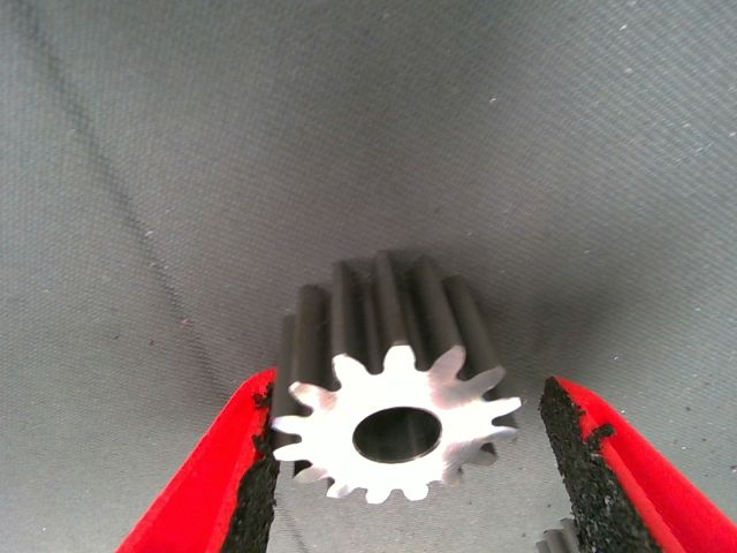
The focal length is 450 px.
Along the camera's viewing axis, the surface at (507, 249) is 8.3 centimeters out.
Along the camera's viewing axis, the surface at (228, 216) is 7.4 centimeters out.
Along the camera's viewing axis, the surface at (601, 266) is 8.7 centimeters out.
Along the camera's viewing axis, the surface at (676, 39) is 6.5 centimeters out.
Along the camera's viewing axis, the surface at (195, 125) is 6.5 centimeters out.
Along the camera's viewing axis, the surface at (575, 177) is 7.6 centimeters out.
